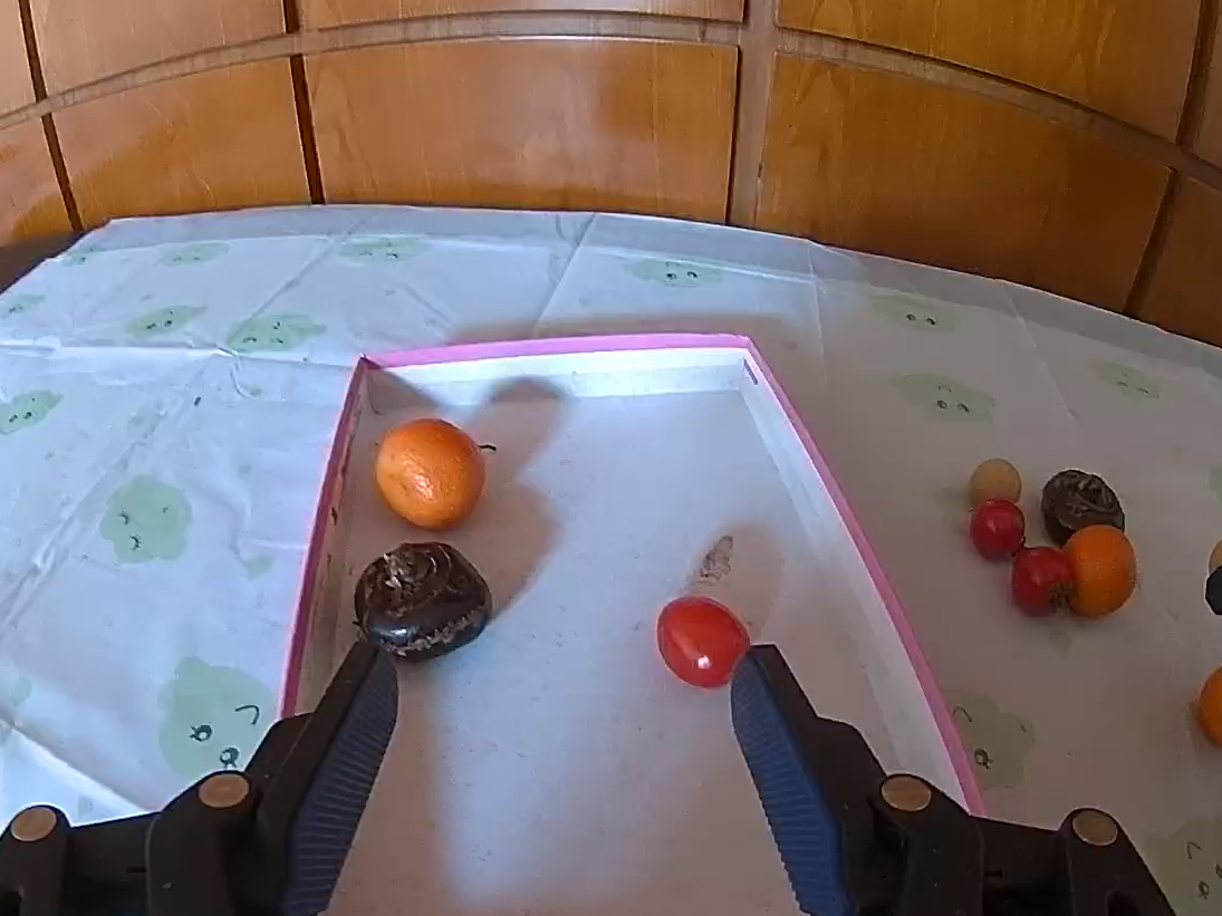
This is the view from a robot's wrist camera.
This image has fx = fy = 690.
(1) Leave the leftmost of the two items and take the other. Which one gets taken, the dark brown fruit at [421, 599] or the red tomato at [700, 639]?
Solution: The red tomato
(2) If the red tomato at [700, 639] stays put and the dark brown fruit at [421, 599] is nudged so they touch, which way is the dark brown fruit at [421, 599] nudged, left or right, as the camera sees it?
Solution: Right
